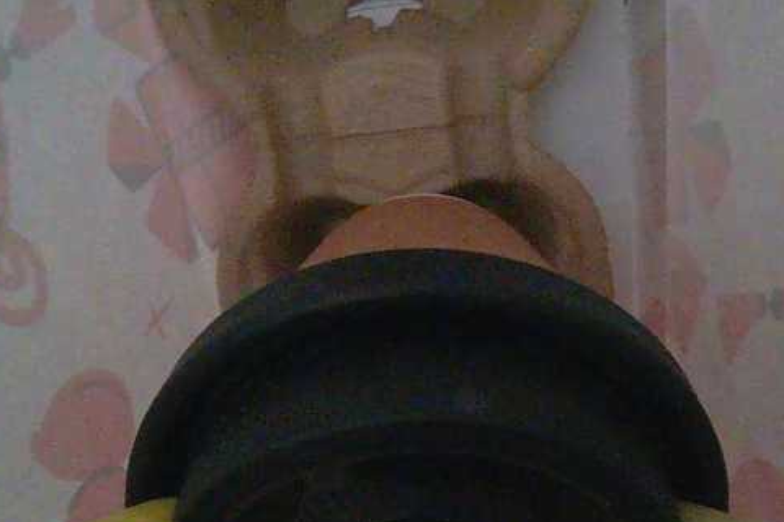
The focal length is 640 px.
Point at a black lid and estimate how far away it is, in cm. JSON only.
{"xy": [428, 452], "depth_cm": 6.6}
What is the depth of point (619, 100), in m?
0.190
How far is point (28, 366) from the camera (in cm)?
20.5
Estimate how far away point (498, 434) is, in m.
0.065
